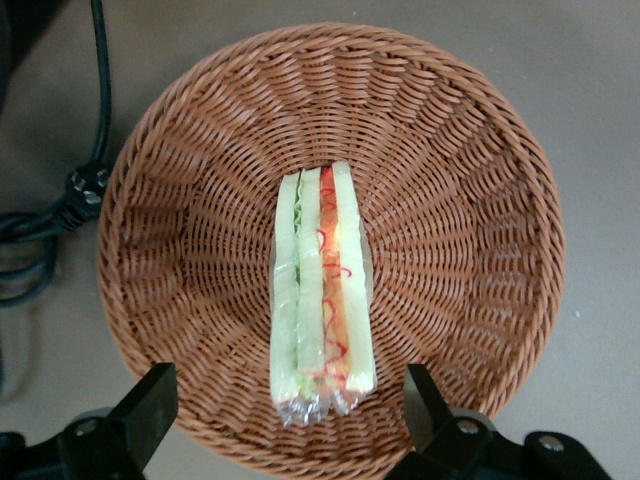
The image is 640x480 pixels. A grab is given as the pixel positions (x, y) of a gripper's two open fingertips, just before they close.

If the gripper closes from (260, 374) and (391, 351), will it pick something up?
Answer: Yes

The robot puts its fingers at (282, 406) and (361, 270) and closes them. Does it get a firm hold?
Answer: No

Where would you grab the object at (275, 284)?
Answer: [[243, 309], [395, 311]]

